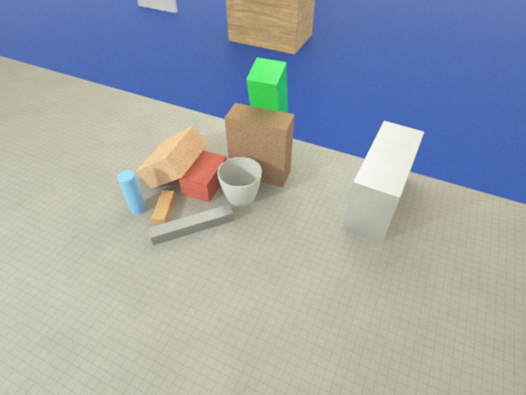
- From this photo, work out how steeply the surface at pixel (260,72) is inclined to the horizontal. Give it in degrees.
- 14 degrees
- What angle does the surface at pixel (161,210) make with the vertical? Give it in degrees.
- 90 degrees
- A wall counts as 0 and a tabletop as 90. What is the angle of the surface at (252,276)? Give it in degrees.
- 90 degrees
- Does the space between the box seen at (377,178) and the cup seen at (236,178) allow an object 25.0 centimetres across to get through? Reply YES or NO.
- NO
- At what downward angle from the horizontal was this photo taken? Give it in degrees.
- 47 degrees
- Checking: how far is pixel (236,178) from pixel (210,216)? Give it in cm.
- 9.1 centimetres
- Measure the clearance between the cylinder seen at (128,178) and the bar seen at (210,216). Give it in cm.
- 4.7 centimetres
